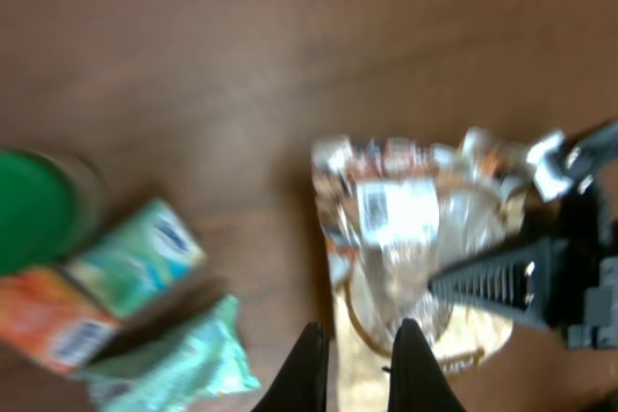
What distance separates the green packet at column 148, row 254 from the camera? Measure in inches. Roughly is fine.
10 in
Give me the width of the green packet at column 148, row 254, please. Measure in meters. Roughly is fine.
0.07 m
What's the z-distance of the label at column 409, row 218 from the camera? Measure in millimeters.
258 mm
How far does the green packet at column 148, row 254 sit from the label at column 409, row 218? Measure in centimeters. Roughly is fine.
18 cm
